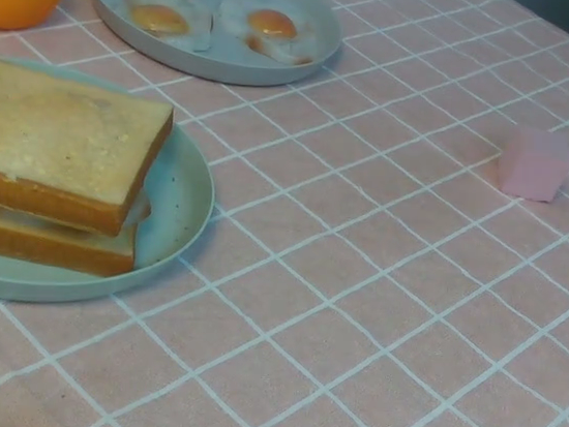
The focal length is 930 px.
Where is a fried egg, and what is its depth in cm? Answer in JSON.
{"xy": [273, 29], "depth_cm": 68.3}
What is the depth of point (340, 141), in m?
0.605
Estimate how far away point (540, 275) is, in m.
0.550
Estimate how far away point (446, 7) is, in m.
0.831
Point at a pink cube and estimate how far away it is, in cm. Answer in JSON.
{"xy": [535, 163], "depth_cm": 59.6}
